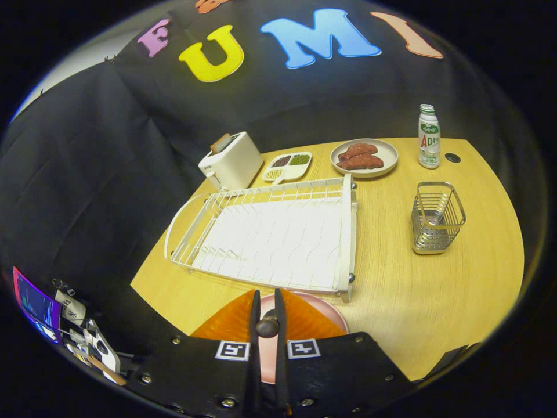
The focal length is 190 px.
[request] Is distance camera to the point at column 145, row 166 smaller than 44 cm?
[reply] No.
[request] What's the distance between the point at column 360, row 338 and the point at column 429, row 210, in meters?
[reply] 0.358 m.
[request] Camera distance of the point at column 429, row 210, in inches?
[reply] 11.5 in.
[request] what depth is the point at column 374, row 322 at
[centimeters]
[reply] 20.9 cm.
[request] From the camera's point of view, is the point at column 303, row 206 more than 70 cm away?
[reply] No.
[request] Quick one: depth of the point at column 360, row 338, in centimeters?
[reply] 6.2 cm.
